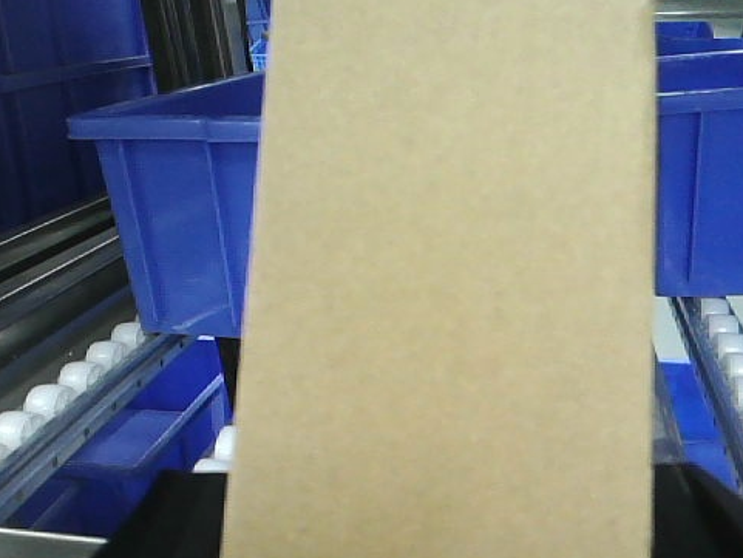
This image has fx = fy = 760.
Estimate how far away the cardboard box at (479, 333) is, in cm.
8.2
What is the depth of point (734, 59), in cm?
78.2
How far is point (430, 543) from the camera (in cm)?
8.2
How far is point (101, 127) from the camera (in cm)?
54.1
